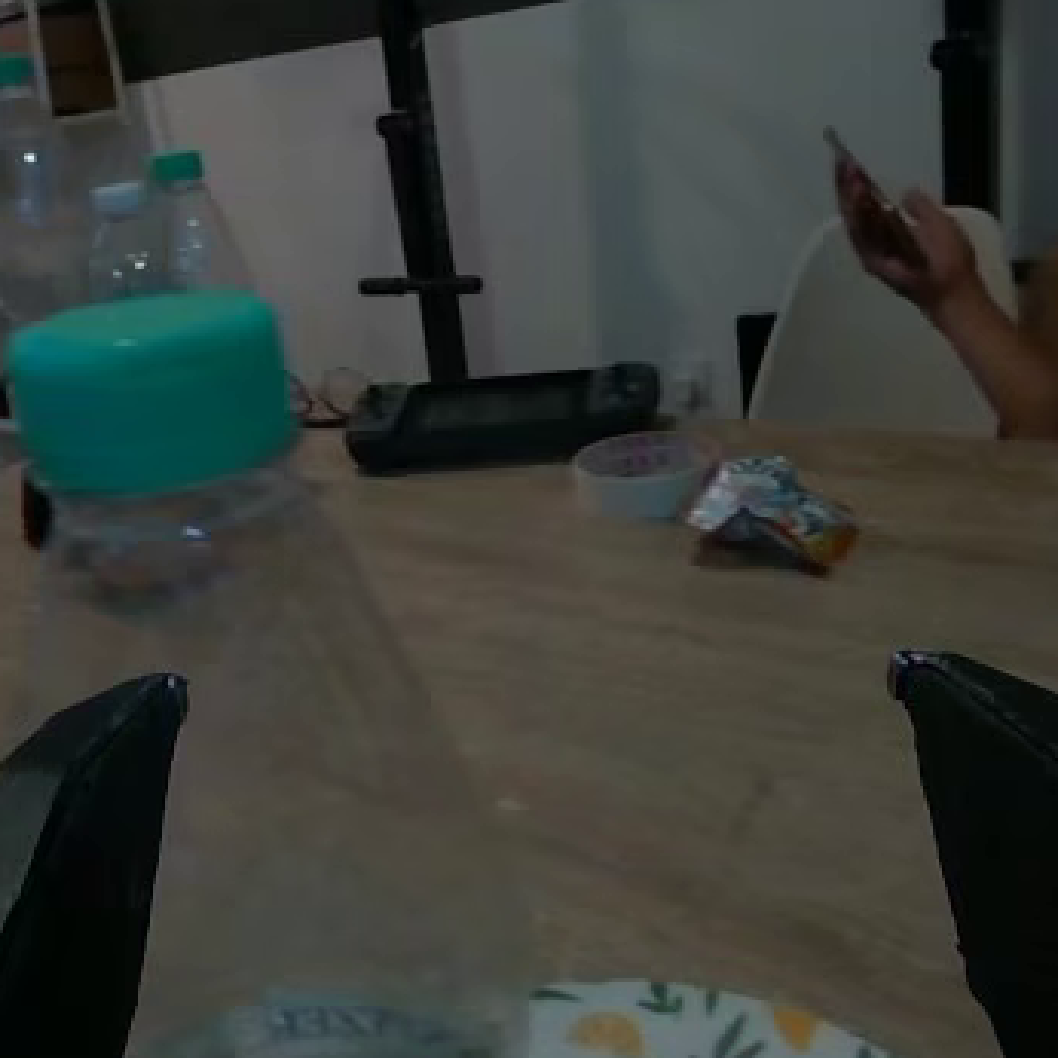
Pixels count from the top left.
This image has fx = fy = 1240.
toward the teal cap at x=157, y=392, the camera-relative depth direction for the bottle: closer
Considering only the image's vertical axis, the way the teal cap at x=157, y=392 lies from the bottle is down.
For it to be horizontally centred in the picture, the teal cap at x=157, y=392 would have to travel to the right.
